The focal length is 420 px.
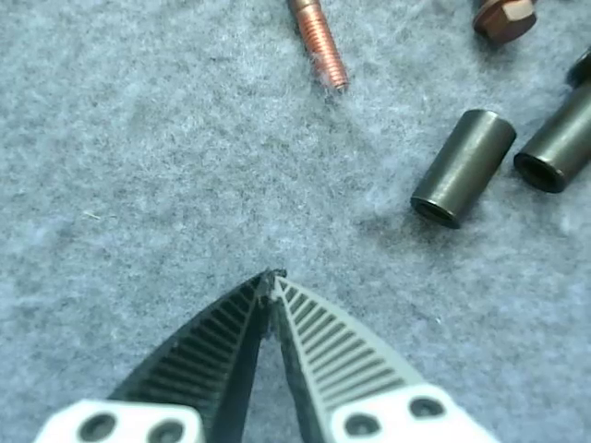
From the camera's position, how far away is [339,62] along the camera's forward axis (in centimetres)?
14.1

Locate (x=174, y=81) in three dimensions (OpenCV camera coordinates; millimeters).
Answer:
(-43, -49, 148)

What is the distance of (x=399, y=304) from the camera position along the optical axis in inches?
5.38

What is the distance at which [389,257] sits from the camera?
13.8cm

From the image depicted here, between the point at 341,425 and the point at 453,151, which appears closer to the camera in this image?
the point at 341,425

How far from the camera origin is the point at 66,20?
15.3 centimetres

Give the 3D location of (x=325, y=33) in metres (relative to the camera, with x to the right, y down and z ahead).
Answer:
(0.010, -0.063, 0.141)

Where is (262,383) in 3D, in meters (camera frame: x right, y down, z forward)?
(-0.011, 0.053, 0.136)

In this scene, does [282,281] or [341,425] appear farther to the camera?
[282,281]

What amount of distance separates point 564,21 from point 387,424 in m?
0.147

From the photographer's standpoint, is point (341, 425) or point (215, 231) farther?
point (215, 231)

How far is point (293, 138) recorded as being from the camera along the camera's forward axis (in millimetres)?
144

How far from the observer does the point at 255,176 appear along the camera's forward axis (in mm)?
143

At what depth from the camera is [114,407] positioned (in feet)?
0.237

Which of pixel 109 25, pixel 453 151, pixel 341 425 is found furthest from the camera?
pixel 109 25

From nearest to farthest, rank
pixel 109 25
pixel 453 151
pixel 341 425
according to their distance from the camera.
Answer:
pixel 341 425 < pixel 453 151 < pixel 109 25

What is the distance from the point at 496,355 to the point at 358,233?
0.058 meters

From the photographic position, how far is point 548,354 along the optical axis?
0.132 m

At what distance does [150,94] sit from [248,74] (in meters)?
0.036

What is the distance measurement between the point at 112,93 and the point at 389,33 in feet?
0.328

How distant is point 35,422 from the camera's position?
0.139 m

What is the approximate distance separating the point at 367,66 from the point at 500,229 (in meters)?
0.071

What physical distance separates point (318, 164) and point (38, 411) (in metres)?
0.126
